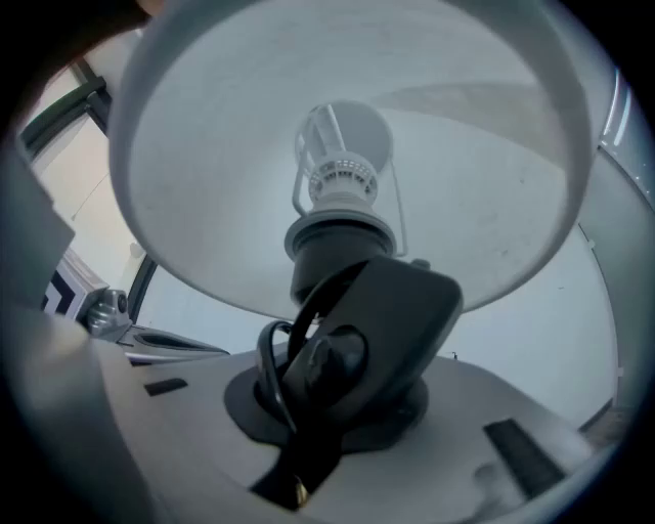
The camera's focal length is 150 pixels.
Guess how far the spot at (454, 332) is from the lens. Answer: The spot at (454, 332) sits about 83.7cm away.
